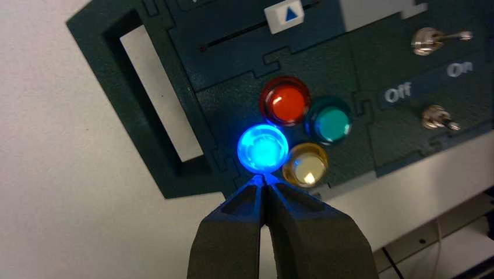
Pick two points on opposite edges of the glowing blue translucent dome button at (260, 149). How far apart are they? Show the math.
Actual size ≈ 3.2 cm
Endpoints: (238, 157), (286, 141)
Apparent size = √((286 − 238)² + (157 − 141)²) = 51 px
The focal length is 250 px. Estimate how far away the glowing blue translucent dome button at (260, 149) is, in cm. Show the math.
Depth = focal length × actual size / apparent size = 250 × 3.2 / 51 = 15.7 cm
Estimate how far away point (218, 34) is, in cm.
14.2
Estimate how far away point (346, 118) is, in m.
0.159
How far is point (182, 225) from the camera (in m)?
0.275
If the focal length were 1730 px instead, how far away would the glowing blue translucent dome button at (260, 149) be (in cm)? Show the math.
Depth = focal length × actual size / apparent size = 1730 × 3.2 / 51 = 108.5 cm
